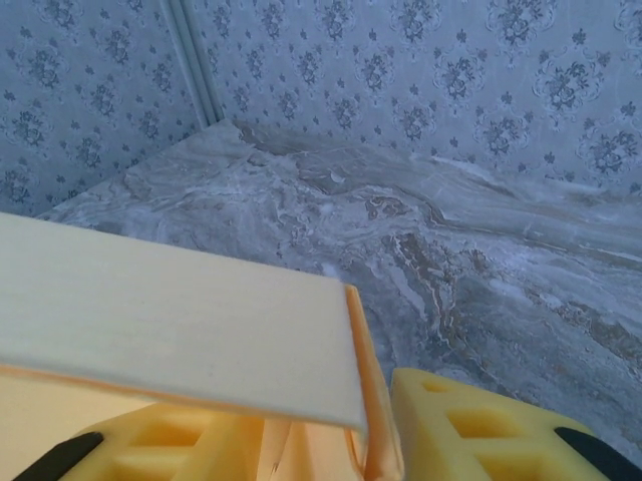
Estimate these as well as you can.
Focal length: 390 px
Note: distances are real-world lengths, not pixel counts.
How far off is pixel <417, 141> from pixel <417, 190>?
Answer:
Approximately 11.6 cm
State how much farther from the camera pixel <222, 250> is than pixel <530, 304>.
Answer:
Approximately 11.2 cm
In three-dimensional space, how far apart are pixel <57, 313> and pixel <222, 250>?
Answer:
Approximately 36.7 cm
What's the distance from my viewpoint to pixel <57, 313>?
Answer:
Approximately 6.7 cm
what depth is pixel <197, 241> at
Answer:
Approximately 44.7 cm
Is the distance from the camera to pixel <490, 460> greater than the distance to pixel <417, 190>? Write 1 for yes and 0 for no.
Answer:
0
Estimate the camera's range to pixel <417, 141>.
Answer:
Approximately 55.0 cm
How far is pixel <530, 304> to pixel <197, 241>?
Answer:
Approximately 34.2 cm
